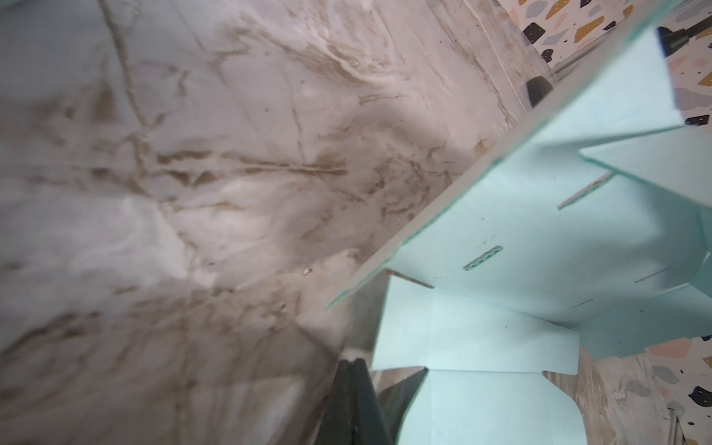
**Question:** Compare pixel 125,113 with pixel 194,22: which one is closer to the camera? Reply in plain English.
**Answer:** Comparing how far pixel 125,113 and pixel 194,22 are from the camera, the nearer is pixel 125,113.

**Question:** Pixel 277,165 or pixel 417,171, farther from camera? Reply in plain English.
**Answer:** When pixel 277,165 and pixel 417,171 are compared by camera distance, the farther is pixel 417,171.

**Question:** Depth of pixel 520,65 from the viewer? Report lengths in inches. Round it. Reply in plain English.
**Answer:** The distance between the lens and pixel 520,65 is 16 inches.

**Question:** Is pixel 333,230 less than 3 inches from the camera?
**Answer:** no

**Question:** What's the camera depth reading for pixel 335,319? Report lengths in inches. Round it. Reply in plain English.
**Answer:** The distance from the camera to pixel 335,319 comes out to 4 inches.

